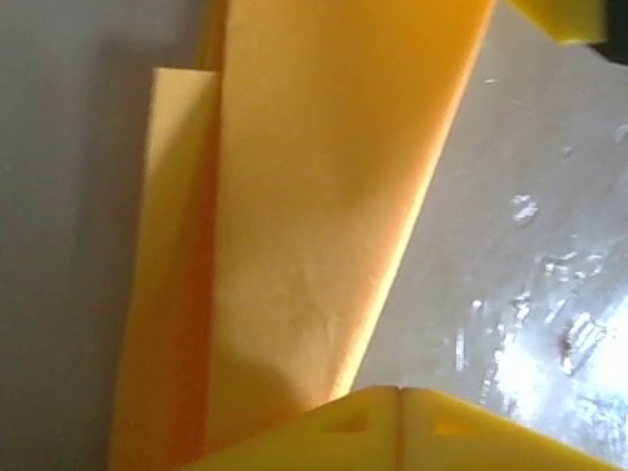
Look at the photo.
Operator: Does reaching the paper at pixel x=314, y=174 mean moving the hand left or right? Tell me briefly.
Robot: Looks like left.
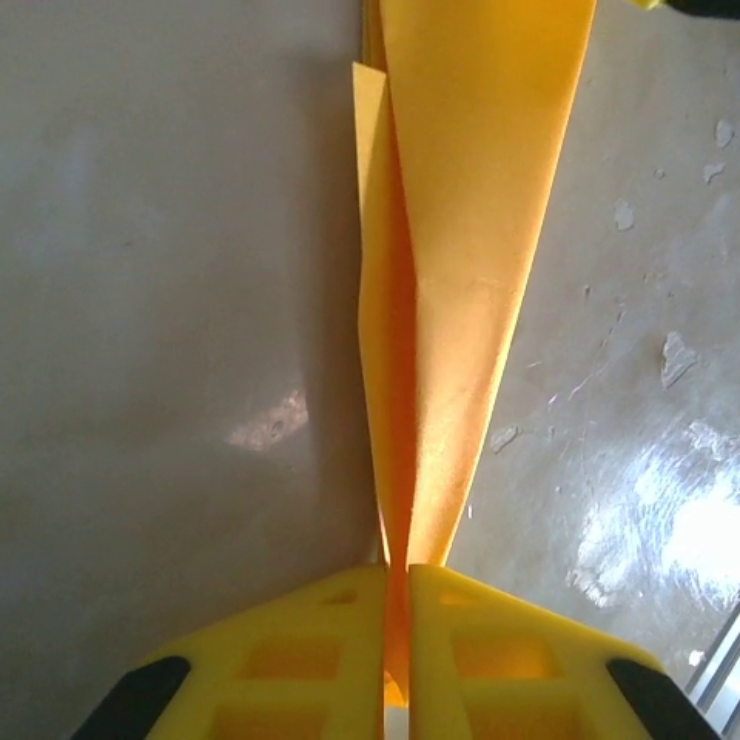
Operator: Does reaching the folded orange paper at pixel x=464, y=232 mean moving the hand left or right? Tell me briefly.
Robot: Looks like right.
